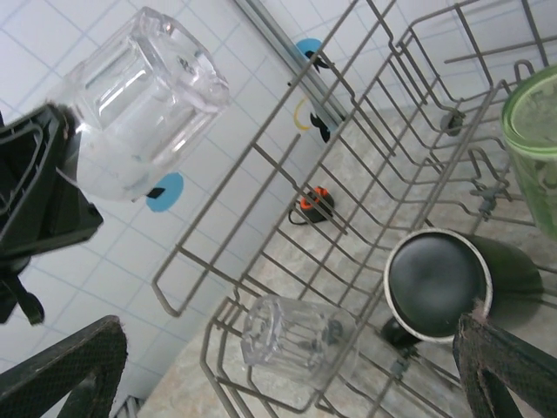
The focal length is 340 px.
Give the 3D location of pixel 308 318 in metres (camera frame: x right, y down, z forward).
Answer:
(0.027, 0.108, 0.338)

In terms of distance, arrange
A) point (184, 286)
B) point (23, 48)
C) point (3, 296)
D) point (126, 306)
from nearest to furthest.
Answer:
1. point (3, 296)
2. point (23, 48)
3. point (126, 306)
4. point (184, 286)

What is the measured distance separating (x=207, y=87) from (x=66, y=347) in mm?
146

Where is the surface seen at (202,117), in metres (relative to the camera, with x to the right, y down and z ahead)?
(-0.044, -0.051, 0.188)

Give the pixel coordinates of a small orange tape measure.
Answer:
[313, 198]

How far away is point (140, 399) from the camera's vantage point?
66.9 cm

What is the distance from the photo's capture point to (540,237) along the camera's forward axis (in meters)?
0.329

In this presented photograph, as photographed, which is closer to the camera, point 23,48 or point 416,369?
point 416,369

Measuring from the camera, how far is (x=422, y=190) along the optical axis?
0.470 m

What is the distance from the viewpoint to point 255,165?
723 mm

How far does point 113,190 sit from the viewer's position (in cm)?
20.5

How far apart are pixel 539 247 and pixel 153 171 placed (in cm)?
35.2

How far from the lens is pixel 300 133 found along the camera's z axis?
0.767 metres

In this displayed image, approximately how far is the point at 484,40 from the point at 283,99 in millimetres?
315

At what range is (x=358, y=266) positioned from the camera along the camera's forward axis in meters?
0.468

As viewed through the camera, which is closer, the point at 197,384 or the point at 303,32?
the point at 197,384

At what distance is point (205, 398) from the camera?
1.689ft

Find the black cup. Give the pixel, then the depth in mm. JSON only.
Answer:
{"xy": [435, 283], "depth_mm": 239}

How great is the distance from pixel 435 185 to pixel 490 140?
3.42 inches
